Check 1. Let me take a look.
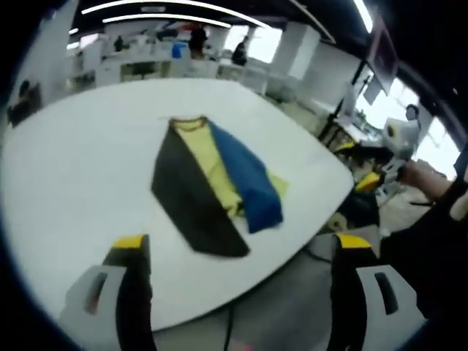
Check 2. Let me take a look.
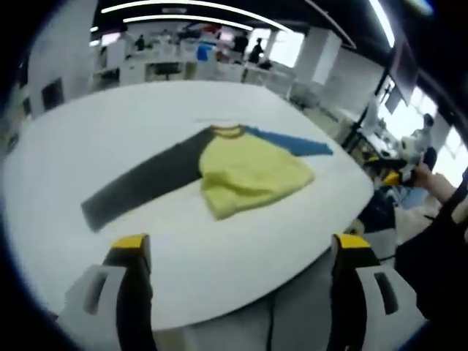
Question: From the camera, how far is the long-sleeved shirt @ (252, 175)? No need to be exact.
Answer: About 416 millimetres.

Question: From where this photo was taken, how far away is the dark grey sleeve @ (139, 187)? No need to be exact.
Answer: I'd say 302 millimetres.

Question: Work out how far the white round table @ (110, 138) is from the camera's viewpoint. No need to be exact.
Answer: The depth is 371 millimetres.

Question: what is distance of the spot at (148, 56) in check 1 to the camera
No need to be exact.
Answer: It's 1470 millimetres away.

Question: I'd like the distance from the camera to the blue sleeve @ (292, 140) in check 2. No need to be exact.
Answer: It's about 620 millimetres away.

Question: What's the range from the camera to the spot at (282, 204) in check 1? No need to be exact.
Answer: Somewhere near 380 millimetres.

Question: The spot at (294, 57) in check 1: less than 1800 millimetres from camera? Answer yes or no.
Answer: No.

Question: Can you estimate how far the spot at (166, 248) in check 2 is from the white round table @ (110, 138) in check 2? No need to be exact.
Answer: Just about 409 millimetres.

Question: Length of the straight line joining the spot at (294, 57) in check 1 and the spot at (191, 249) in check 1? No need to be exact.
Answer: Looks like 4535 millimetres.

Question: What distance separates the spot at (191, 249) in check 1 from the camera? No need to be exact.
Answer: I'd say 240 millimetres.

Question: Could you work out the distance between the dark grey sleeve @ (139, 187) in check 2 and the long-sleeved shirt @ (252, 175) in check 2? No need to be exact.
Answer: Best guess: 289 millimetres.

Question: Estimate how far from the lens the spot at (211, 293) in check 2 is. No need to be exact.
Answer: 199 millimetres, roughly.

